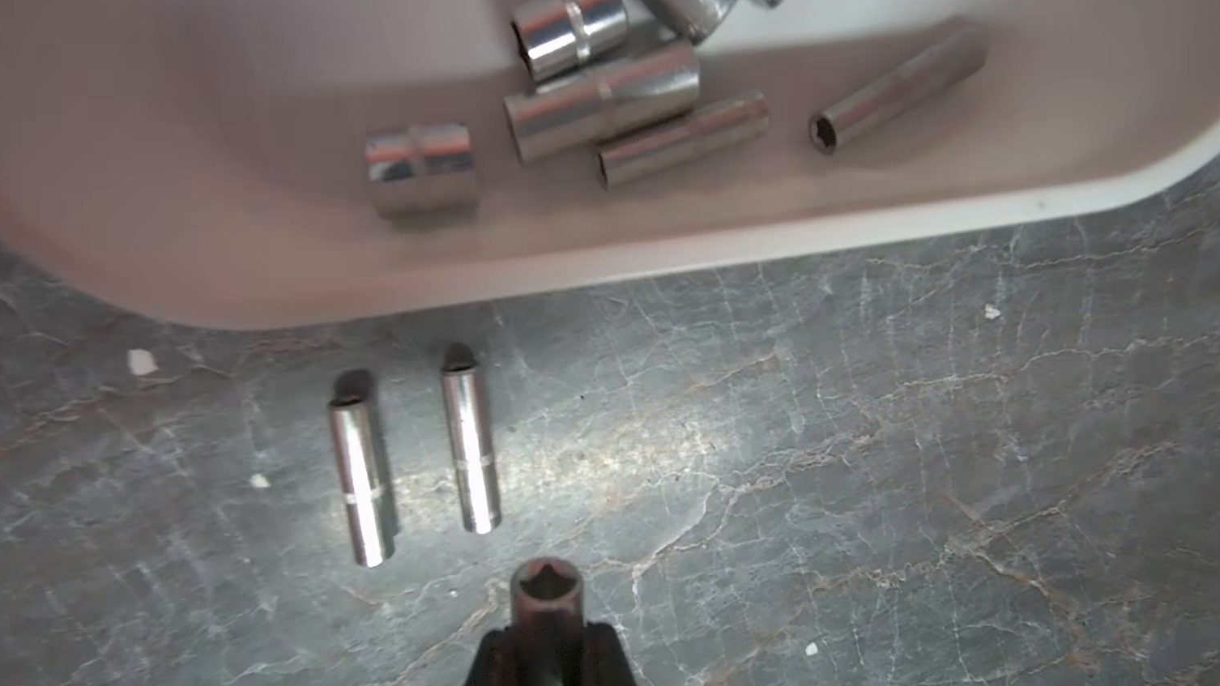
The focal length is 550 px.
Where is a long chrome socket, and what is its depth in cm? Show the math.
Position in the image: (627, 93)
Edges: (512, 132), (698, 70)
Size in pixels = √((698 - 512)² + (132 - 70)²) = 196 px
Actual size ≈ 4.7 cm
Distance from the camera = focal length · actual size / size in pixels = 550 · 4.7 / 196 = 13.2 cm
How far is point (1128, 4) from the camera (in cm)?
12.6
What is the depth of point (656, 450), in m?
0.174
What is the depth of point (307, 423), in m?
0.158
